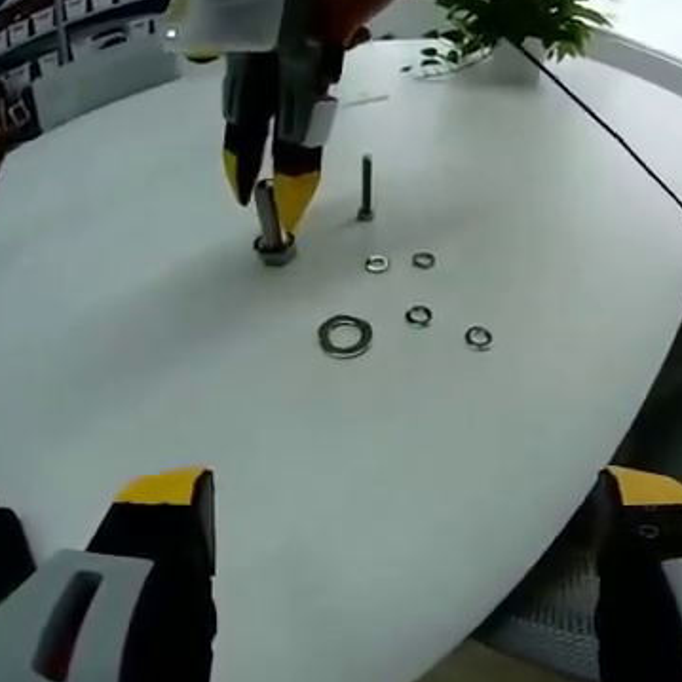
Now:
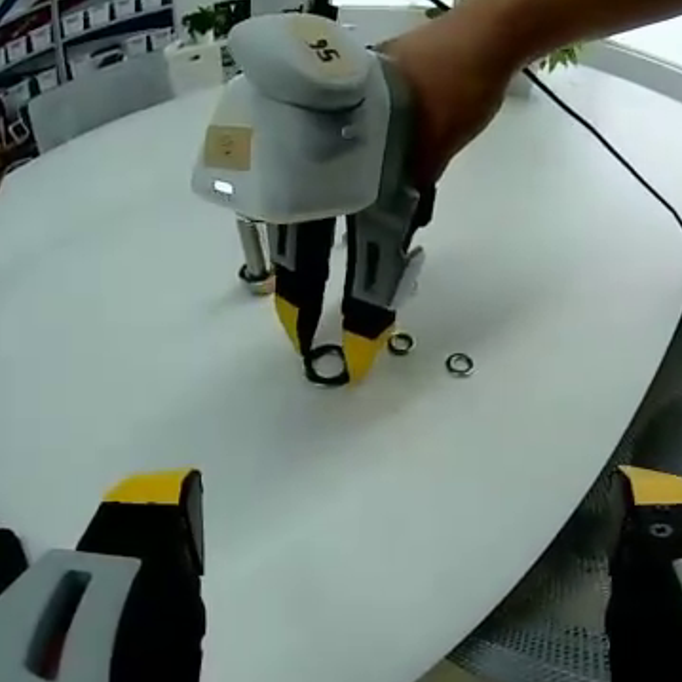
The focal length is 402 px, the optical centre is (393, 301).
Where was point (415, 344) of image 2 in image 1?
[433, 317]
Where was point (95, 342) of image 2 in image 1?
[98, 315]
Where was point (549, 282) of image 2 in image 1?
[562, 261]
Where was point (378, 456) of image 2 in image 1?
[396, 430]
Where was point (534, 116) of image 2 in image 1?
[542, 103]
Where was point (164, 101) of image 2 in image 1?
[166, 82]
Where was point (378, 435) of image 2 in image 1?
[395, 409]
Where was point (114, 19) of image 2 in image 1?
[118, 3]
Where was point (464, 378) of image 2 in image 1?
[482, 352]
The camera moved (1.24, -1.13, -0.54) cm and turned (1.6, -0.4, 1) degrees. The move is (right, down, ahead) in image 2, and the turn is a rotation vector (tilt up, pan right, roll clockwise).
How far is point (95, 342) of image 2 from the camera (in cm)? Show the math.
In image 1: (98, 315)
Lens distortion: too large to triangulate
Depth by eye ≈ 26.1 cm
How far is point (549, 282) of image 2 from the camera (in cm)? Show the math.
In image 1: (562, 261)
Lens distortion: too large to triangulate
Depth by eye ≈ 33.1 cm
